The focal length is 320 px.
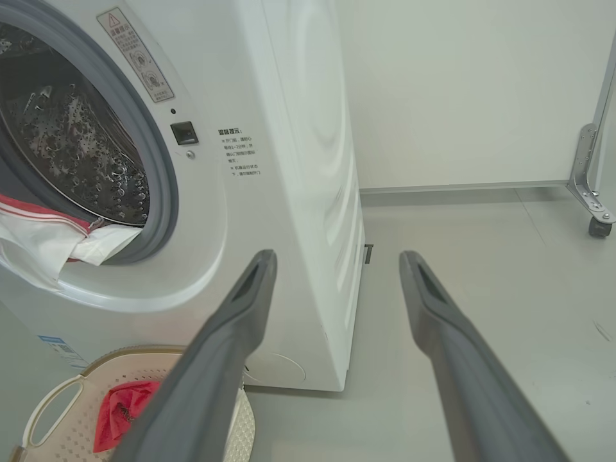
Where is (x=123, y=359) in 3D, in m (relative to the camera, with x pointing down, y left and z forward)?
(0.209, 0.304, 0.505)

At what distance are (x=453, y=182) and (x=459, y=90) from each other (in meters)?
0.239

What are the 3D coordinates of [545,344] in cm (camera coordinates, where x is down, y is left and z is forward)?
(20.0, -42.1, 51.3)

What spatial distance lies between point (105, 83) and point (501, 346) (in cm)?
67.5

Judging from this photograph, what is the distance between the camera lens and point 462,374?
0.206 feet

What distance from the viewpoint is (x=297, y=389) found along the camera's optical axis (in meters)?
0.543

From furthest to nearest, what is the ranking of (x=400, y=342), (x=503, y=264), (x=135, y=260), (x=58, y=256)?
(x=503, y=264), (x=400, y=342), (x=135, y=260), (x=58, y=256)

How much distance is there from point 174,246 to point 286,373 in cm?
26.7

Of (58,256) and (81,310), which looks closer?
(58,256)

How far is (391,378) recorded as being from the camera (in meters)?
0.525

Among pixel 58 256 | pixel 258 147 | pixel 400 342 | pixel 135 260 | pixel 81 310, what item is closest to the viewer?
pixel 258 147

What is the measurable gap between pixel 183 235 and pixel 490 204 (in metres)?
0.865

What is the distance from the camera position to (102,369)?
497mm

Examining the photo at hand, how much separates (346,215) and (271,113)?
0.349 metres

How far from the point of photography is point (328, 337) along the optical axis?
420mm

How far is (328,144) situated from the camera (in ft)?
1.561

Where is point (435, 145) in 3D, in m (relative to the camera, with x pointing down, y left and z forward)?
(-0.225, -0.333, 0.825)

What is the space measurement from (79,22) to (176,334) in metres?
0.390

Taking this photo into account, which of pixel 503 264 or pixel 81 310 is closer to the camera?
pixel 81 310

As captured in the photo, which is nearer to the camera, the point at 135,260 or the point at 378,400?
the point at 135,260

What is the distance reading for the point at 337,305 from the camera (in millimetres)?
480

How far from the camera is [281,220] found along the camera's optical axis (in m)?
0.320

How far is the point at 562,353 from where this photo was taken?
491 mm
